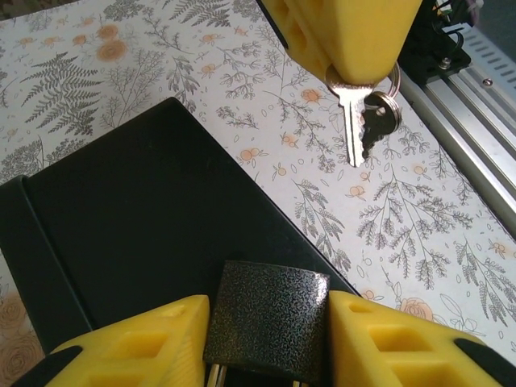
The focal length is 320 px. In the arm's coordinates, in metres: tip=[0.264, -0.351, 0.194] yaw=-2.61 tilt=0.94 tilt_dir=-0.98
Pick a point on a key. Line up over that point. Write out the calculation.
Key: pixel (351, 129)
Spot straight below the gripper: (266, 308)
Offset right in the image ≈ 0.029 m
Offset up in the image ≈ 0.048 m
Image right, in the arm's axes = (cos(yaw), sin(yaw)) = (cos(-2.61), sin(-2.61)) = (-0.862, -0.507)
Image up, in the arm's axes = (-sin(yaw), cos(yaw)) = (0.507, -0.862)
Move = offset right · image right + offset up · image up = 0.029 · (-0.862, -0.507) + 0.048 · (0.507, -0.862) = (-0.001, -0.056) m
Goal = tip + move = (0.264, -0.351) + (-0.001, -0.056) = (0.263, -0.407) m
Distance to move = √((-0.001)² + (-0.056)²) = 0.056 m
Lined up already (within 0.02 m)? 0.056 ≥ 0.02, so no
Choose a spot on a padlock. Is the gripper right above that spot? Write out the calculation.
Padlock: pixel (266, 330)
Spot straight below the gripper: (266, 308)
Offset right in the image ≈ 0.002 m
Offset up in the image ≈ -0.007 m
Image right, in the arm's axes = (cos(yaw), sin(yaw)) = (cos(-2.61), sin(-2.61)) = (-0.862, -0.507)
Image up, in the arm's axes = (-sin(yaw), cos(yaw)) = (0.507, -0.862)
Move = offset right · image right + offset up · image up = 0.002 · (-0.862, -0.507) + (-0.007) · (0.507, -0.862) = (-0.005, 0.005) m
Goal = tip + move = (0.264, -0.351) + (-0.005, 0.005) = (0.259, -0.346) m
Distance to move = √((-0.005)² + 0.005²) = 0.007 m
Lined up (within 0.02 m)? 0.007 < 0.02, so yes
